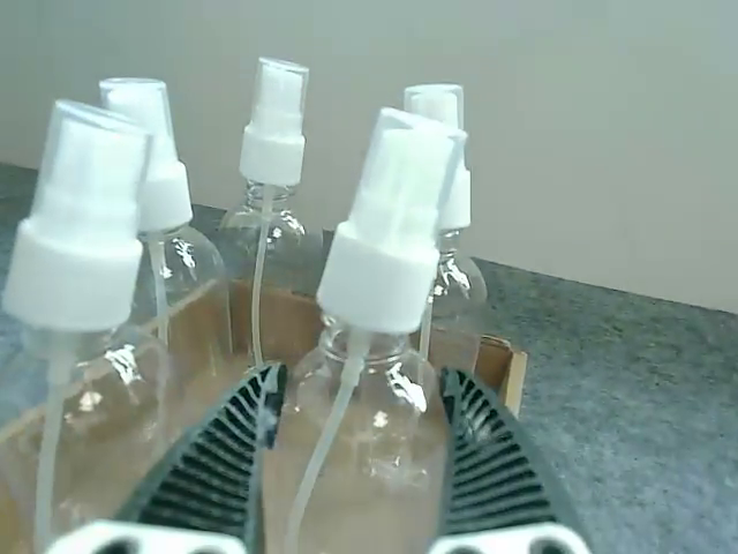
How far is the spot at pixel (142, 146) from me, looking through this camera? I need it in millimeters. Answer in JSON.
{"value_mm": 104}
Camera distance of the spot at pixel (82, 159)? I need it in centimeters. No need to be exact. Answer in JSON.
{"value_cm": 10}
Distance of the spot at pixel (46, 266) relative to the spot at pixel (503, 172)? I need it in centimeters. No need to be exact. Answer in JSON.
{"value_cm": 31}
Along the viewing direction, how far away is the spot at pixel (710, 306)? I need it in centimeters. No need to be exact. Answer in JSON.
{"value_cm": 35}
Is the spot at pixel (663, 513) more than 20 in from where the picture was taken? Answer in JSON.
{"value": false}
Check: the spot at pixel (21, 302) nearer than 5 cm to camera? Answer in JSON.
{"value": false}
